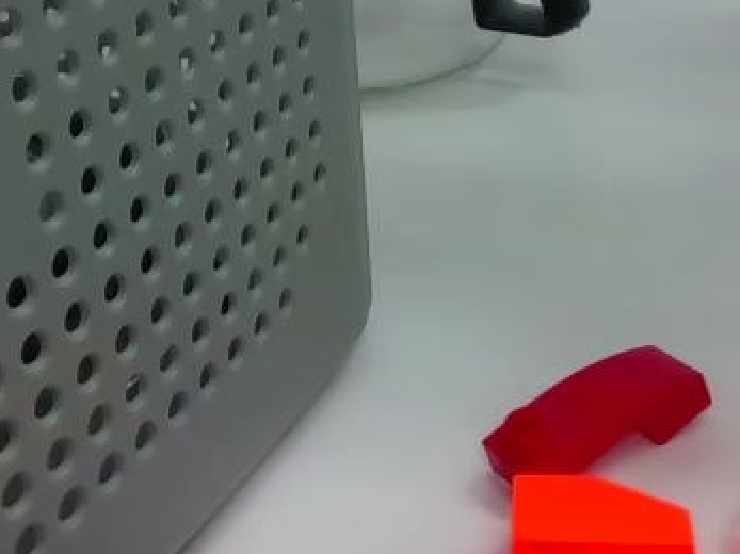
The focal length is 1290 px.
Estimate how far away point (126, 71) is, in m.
0.22
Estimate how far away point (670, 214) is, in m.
0.37
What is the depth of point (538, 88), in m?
0.47
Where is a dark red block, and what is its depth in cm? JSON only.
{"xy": [596, 412], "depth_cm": 27.2}
